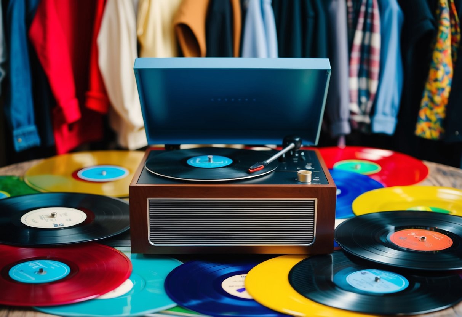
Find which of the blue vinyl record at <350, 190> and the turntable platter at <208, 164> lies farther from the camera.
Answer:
The blue vinyl record
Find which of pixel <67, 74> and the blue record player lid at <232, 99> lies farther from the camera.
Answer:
Pixel <67, 74>
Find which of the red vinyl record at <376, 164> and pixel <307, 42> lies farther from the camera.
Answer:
Pixel <307, 42>
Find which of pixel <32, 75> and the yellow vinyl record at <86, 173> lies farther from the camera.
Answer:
Pixel <32, 75>
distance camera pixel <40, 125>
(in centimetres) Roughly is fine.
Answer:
243 centimetres
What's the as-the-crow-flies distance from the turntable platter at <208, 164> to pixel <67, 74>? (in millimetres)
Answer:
952 millimetres
